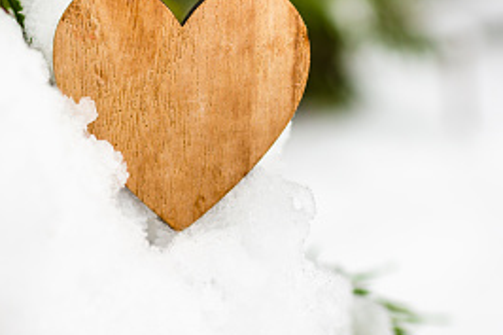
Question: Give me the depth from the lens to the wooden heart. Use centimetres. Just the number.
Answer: 22.1

